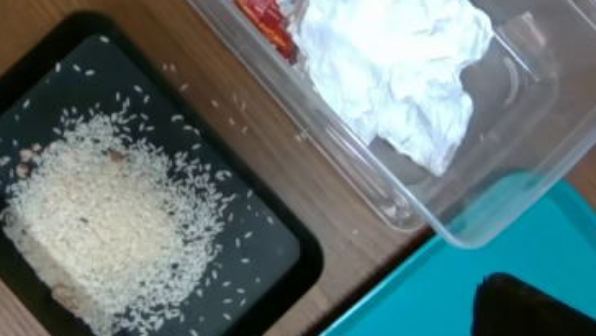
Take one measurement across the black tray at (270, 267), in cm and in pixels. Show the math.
Real size ≈ 20.1 cm
Edge pixels: (23, 304), (212, 131)
Size in pixels = √((212 − 23)² + (304 − 131)²) = 256 px
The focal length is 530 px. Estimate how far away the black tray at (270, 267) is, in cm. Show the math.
Distance from the camera = focal length × real size ÷ size in pixels = 530 × 20.1 ÷ 256 = 41.6 cm
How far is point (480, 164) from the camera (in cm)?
43.1
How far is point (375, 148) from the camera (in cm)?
42.8
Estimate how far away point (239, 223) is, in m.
0.43
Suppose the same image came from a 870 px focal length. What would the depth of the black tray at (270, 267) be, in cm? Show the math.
Distance from the camera = focal length × real size ÷ size in pixels = 870 × 20.1 ÷ 256 = 68.3 cm
